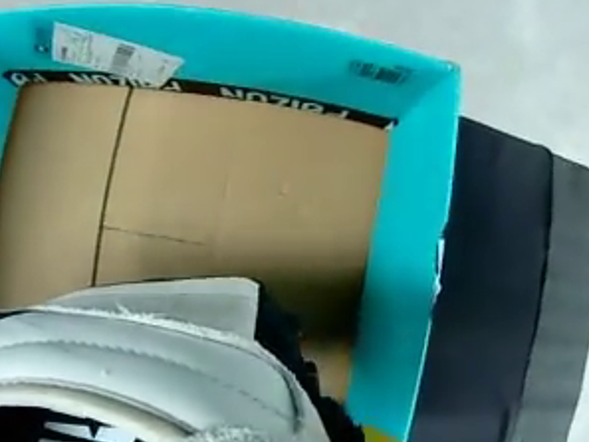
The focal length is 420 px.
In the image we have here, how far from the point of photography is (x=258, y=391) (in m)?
0.08

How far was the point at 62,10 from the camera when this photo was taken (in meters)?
0.23

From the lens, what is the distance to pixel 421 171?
27.6cm

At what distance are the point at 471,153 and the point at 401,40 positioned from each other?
992 millimetres

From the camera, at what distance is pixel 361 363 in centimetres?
33.3

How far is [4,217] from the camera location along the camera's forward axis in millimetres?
355

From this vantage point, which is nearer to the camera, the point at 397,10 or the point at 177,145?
the point at 177,145

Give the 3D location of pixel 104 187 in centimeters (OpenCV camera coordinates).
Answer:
(-18.0, -3.6, 36.5)

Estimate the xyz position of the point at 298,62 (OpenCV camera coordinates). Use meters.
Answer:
(0.001, -0.112, 0.278)

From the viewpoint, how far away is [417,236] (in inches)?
10.24

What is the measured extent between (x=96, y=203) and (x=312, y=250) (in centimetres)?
20.9

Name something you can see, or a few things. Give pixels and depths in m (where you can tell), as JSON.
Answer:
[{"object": "teal shoebox", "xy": [421, 244], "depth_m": 0.251}, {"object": "white shoe", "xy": [64, 441]}]

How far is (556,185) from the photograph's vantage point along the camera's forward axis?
1.313ft

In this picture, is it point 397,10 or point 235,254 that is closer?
point 235,254

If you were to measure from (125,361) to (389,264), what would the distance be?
0.26 metres

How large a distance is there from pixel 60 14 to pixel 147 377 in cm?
27.4

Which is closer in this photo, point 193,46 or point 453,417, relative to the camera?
point 193,46

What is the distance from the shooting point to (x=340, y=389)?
362 mm
